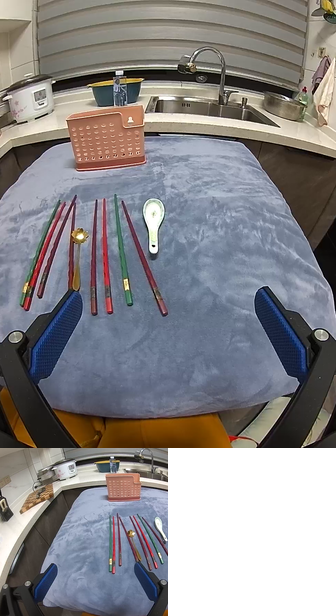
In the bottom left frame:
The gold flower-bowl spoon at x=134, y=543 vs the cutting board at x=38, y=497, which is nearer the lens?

the gold flower-bowl spoon

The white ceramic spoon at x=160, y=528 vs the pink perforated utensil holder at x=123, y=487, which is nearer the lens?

the white ceramic spoon

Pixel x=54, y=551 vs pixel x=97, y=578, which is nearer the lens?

pixel x=97, y=578

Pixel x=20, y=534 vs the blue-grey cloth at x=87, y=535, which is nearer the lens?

the blue-grey cloth at x=87, y=535

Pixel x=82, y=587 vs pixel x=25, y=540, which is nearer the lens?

pixel x=82, y=587

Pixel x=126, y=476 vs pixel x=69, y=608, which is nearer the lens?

pixel x=69, y=608

